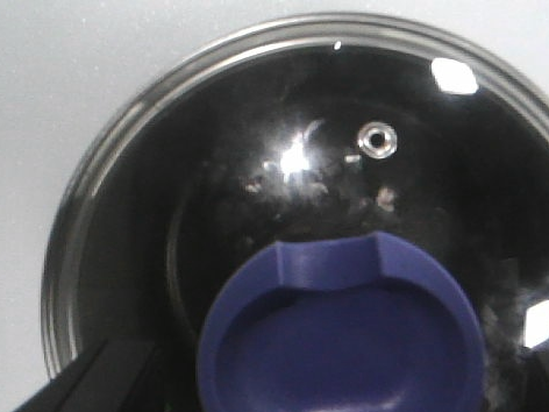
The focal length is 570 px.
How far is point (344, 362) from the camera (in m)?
0.123
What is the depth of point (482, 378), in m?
0.120
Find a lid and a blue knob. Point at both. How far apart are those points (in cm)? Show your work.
Lid: pixel (319, 130), depth ~ 15.5 cm
Blue knob: pixel (342, 346), depth ~ 12.2 cm
Difference across the image ~ 5.4 cm
Depth difference = 15.5 - 12.2 = 3.3 cm
Total distance = sqrt(difference across the image**2 + depth difference**2) = sqrt(5.4**2 + 3.3**2) = 6.3 cm
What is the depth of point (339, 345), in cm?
12.2
